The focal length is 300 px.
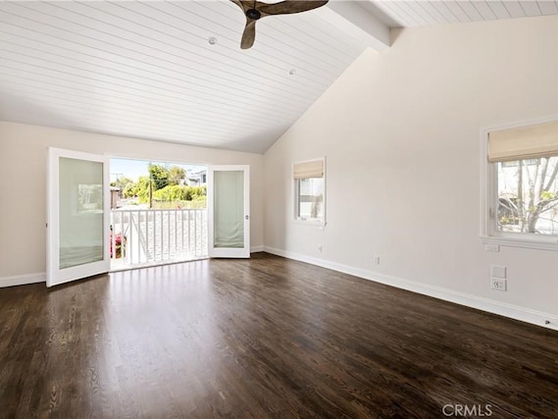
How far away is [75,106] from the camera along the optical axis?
425cm

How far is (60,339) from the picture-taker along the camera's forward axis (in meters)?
2.73

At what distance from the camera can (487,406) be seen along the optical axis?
5.87 feet

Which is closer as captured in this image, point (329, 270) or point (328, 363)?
point (328, 363)

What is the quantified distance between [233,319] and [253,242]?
3.81 m

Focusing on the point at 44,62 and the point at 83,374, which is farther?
the point at 44,62

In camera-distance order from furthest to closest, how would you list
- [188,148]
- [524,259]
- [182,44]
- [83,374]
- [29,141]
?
[188,148]
[29,141]
[182,44]
[524,259]
[83,374]

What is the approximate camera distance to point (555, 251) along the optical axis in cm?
276

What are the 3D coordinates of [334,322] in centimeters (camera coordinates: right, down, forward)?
(57, 114, 300)

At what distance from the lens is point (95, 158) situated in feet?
15.9

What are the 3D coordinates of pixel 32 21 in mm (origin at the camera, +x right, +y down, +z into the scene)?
(-2382, -1827, 3010)

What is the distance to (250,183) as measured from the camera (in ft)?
22.3

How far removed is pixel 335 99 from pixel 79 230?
4.55m

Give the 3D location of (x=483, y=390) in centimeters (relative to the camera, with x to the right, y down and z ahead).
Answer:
(136, 120, 194)

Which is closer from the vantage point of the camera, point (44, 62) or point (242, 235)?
point (44, 62)

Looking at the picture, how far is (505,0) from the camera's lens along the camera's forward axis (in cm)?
257

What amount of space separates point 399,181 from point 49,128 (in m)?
5.16

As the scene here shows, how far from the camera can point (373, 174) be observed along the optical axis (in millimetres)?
4425

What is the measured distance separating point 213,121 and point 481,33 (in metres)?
3.97

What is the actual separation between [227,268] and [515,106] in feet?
15.1

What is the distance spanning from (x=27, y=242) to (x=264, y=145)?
4.36 m

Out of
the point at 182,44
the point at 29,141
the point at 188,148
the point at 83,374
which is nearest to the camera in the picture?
the point at 83,374

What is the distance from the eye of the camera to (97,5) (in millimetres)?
2995
